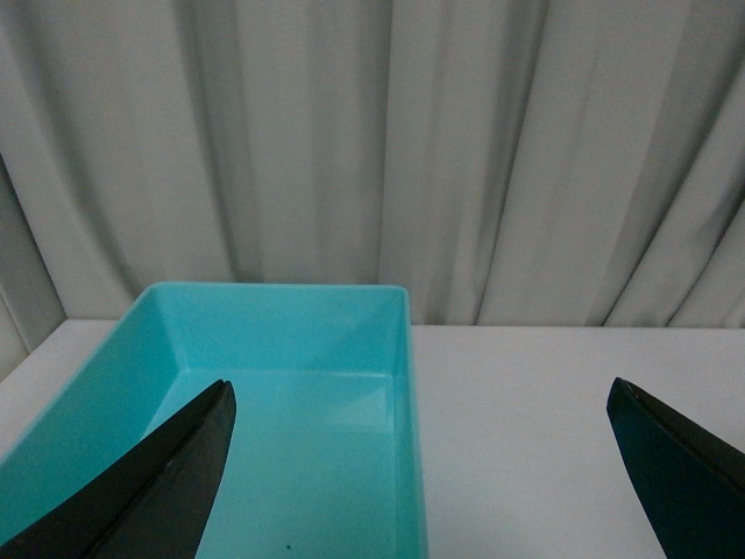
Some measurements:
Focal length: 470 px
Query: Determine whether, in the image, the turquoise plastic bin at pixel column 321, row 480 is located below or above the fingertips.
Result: Below
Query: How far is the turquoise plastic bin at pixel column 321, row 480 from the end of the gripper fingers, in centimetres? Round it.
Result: Roughly 31 centimetres
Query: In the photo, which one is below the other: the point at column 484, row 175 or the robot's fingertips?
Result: The robot's fingertips
